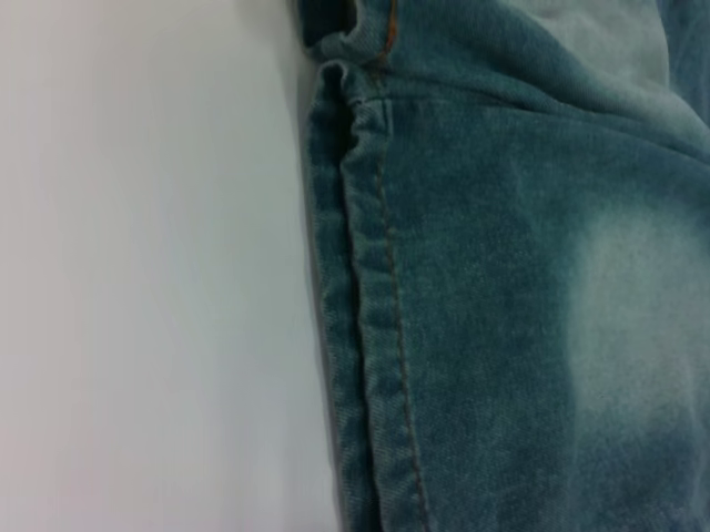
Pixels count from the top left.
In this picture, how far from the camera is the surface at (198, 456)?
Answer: It's roughly 6.6 inches from the lens.
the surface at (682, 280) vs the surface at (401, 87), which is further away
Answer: I think the surface at (682, 280).
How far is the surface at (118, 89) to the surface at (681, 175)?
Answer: The distance is about 9.6 inches.
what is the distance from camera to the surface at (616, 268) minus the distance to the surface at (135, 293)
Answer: It's 4.9 inches deeper.
